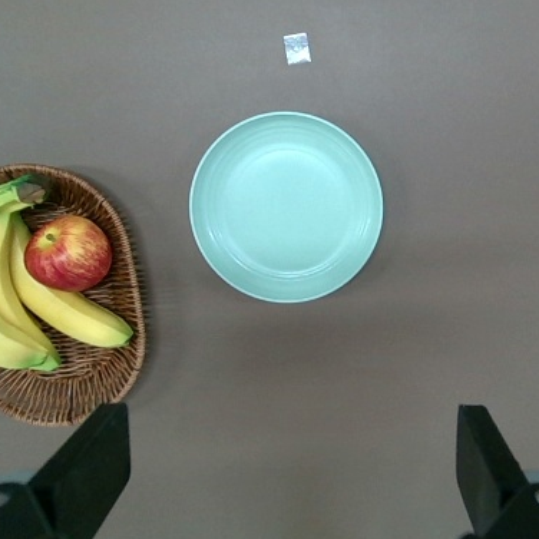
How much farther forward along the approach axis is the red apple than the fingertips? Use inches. 14.3 inches
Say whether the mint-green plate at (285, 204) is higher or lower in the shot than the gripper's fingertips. higher
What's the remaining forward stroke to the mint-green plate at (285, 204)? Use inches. 16.9 inches
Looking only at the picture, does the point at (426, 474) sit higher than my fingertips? no
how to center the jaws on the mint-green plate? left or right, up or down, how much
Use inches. left by 1.5 inches and up by 1.1 inches
